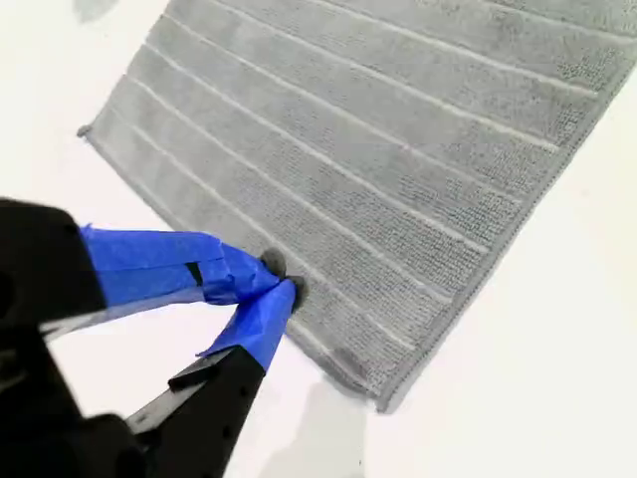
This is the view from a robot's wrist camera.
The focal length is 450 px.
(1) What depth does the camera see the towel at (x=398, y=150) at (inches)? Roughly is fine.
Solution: 8 in
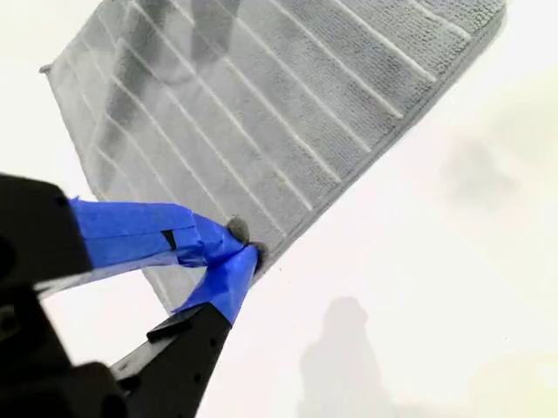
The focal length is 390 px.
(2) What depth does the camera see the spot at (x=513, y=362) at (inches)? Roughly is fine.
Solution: 8 in
